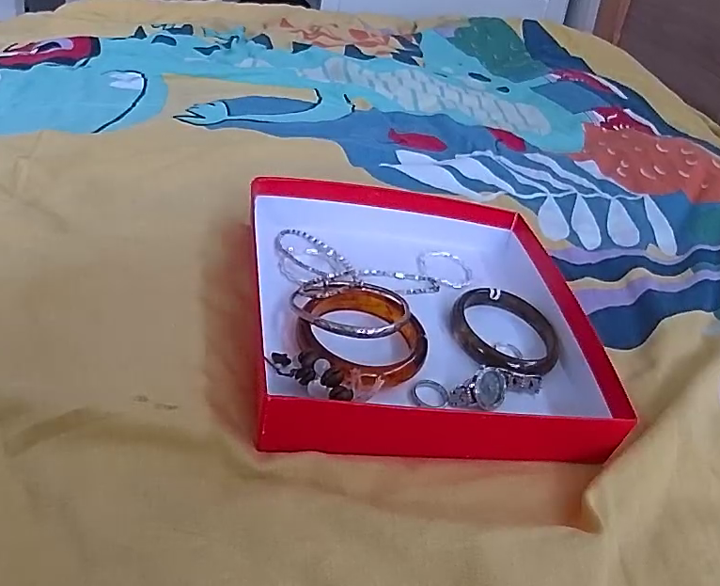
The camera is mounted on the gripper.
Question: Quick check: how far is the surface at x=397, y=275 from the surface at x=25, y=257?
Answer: That's roughly 24.9 cm.

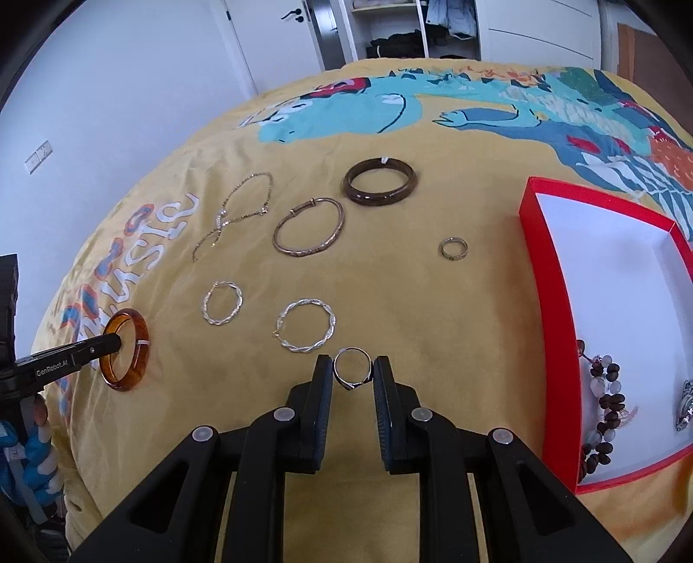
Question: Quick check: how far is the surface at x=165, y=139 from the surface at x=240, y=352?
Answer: That's roughly 187.4 cm.

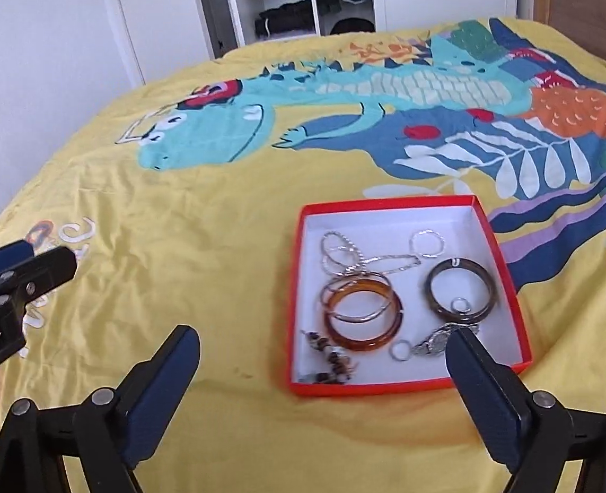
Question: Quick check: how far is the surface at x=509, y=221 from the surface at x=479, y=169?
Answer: That's roughly 10.2 cm.

